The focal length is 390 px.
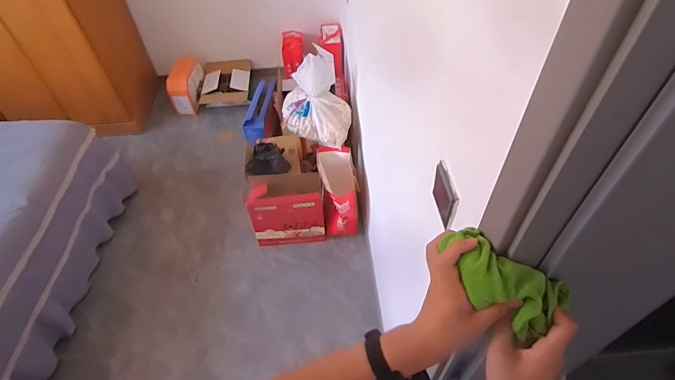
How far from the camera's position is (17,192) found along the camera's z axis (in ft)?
4.497

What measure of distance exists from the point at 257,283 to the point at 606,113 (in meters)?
1.491

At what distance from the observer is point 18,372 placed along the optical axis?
1.215 m

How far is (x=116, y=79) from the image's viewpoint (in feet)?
6.729

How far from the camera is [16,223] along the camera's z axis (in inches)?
52.03

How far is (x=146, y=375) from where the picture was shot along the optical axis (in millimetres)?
1397

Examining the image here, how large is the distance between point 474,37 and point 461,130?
1.111ft

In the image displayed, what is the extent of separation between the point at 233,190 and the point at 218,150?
300 mm

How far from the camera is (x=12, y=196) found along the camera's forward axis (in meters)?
1.358

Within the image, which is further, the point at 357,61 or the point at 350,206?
the point at 357,61

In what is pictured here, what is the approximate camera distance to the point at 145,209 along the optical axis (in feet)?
5.985

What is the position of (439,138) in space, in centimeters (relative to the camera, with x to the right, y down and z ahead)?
(40.6, -20.5, 154.0)

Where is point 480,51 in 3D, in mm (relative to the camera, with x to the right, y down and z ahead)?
(519, -503, 1414)

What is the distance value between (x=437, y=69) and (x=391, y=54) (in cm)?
23.5

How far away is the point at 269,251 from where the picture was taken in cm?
168.0

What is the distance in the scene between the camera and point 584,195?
1.176 ft

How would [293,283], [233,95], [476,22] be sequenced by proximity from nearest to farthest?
[476,22] → [293,283] → [233,95]

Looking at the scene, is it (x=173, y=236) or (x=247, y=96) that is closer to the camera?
(x=173, y=236)

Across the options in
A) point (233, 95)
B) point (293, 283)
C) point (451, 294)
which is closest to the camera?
point (451, 294)

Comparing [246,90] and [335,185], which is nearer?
[335,185]

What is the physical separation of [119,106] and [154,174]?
1.489ft

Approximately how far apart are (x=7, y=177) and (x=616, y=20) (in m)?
1.785

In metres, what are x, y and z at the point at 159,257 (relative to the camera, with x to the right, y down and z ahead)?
(-0.773, 0.290, 1.684)
